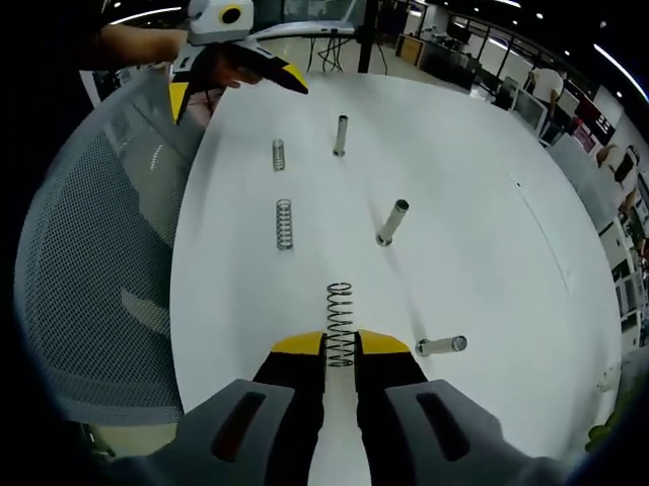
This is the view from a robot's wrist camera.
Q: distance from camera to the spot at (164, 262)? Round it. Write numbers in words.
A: Nineteen centimetres
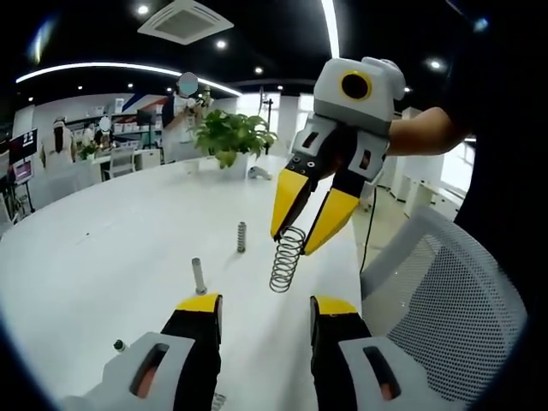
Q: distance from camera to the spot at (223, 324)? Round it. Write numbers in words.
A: Eighteen centimetres
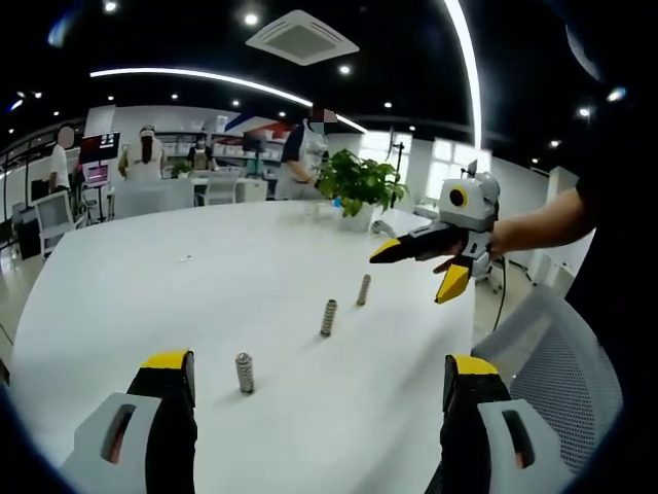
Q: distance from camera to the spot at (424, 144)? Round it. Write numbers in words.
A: Four hundred forty-six centimetres
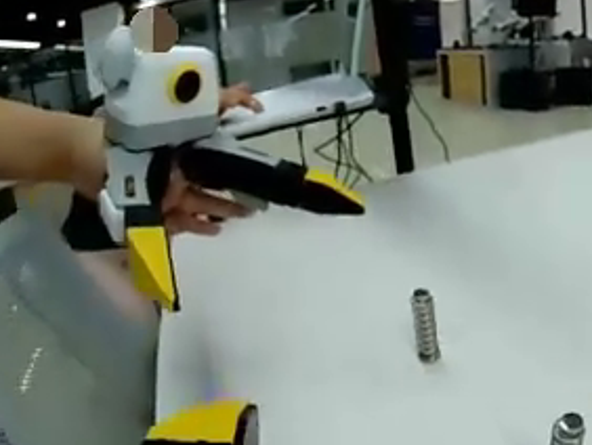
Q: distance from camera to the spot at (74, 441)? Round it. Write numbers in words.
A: Twenty-five centimetres
